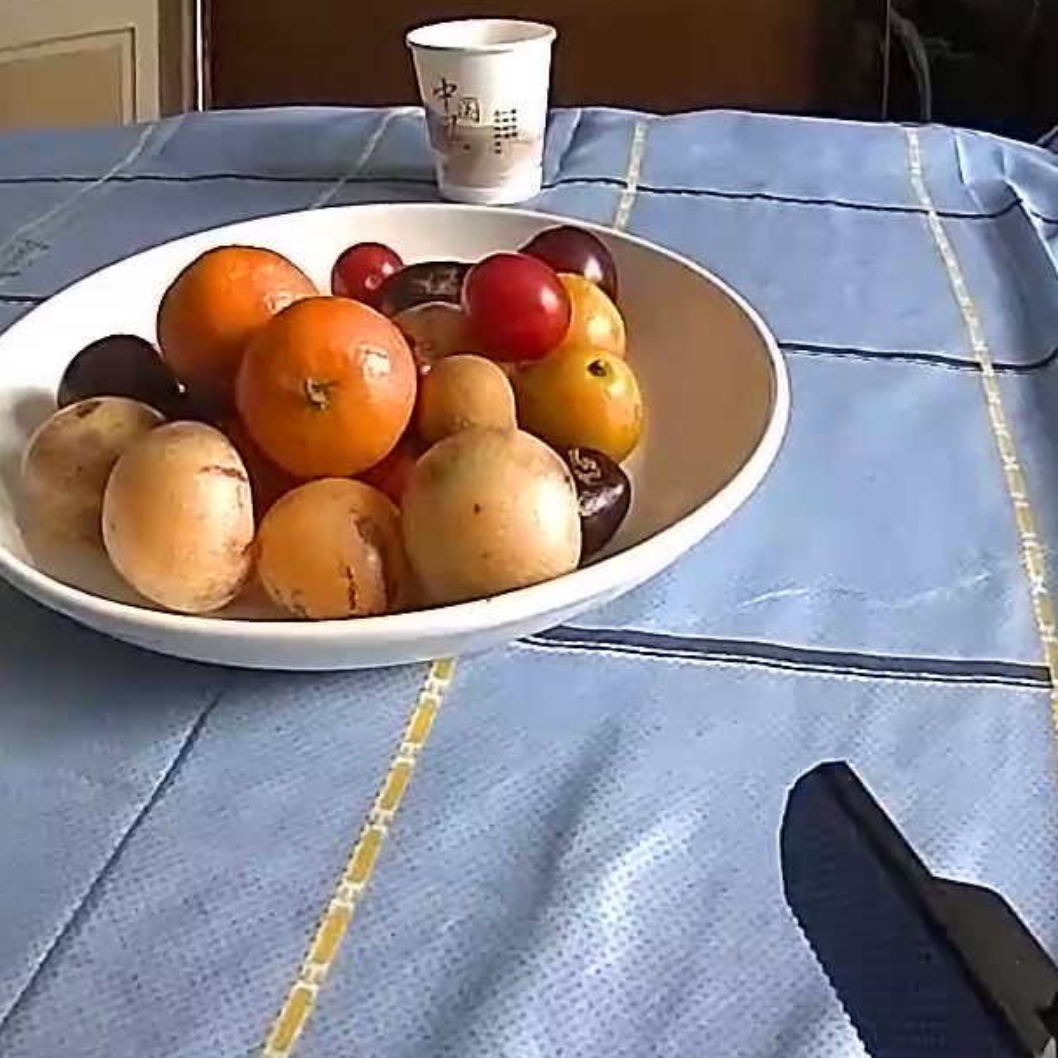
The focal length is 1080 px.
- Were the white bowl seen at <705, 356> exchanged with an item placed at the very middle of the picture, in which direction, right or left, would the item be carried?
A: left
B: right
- B
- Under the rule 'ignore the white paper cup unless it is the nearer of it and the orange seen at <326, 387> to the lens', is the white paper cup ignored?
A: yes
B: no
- A
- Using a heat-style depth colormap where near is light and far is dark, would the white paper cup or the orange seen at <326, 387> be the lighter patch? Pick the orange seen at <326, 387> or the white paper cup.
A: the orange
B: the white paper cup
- A
